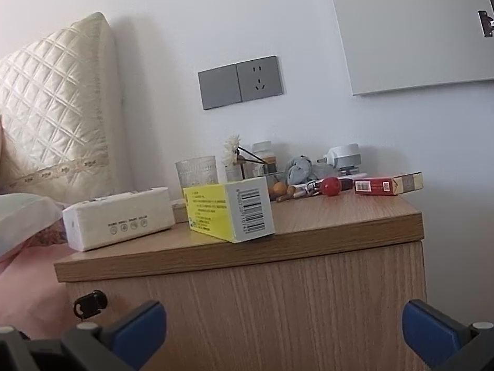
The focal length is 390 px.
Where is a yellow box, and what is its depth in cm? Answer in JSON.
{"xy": [228, 212], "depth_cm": 33.4}
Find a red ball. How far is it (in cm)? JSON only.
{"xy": [329, 186], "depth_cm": 57.8}
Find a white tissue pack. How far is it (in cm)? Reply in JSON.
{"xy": [119, 225], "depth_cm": 46.2}
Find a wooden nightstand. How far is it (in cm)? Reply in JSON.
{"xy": [278, 300], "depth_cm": 37.1}
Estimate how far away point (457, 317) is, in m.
0.822
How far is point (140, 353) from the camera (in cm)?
11.2
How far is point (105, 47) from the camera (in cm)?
75.1
